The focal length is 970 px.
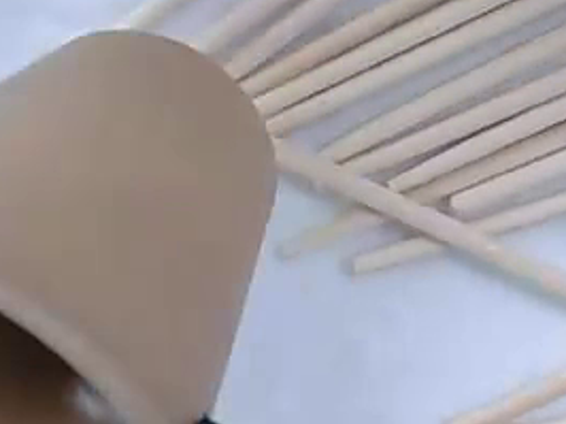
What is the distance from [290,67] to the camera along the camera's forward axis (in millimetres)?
222

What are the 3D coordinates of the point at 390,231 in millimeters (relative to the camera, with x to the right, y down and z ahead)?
(26, 5, 234)

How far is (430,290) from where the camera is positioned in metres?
0.239

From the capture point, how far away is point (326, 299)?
0.796 feet

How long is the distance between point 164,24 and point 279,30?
0.089 feet

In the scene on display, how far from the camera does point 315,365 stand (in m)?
0.249

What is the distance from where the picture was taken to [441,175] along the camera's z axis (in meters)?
0.225

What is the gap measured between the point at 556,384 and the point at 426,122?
7.5 cm

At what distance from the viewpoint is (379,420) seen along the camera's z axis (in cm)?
25.2

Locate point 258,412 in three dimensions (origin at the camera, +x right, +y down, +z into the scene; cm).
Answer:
(-0.6, 5.3, 25.6)

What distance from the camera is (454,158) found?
0.731 ft

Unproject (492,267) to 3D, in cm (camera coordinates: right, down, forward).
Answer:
(5.0, 1.3, 23.5)

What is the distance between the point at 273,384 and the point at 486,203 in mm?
73

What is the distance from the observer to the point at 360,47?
217mm

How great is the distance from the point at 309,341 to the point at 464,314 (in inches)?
1.54

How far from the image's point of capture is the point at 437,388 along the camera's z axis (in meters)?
0.247

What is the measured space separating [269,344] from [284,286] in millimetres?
17
